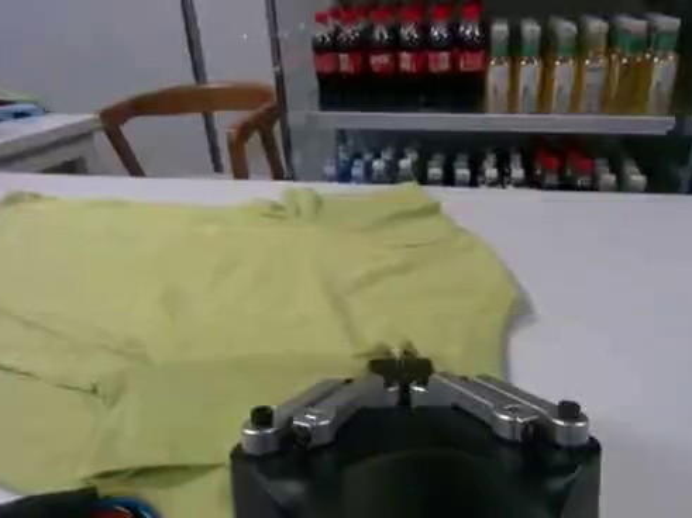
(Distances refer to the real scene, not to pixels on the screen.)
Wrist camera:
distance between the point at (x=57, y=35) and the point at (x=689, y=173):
236.1 cm
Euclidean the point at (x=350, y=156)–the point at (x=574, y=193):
100.2 cm
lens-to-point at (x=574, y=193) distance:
45.0 cm
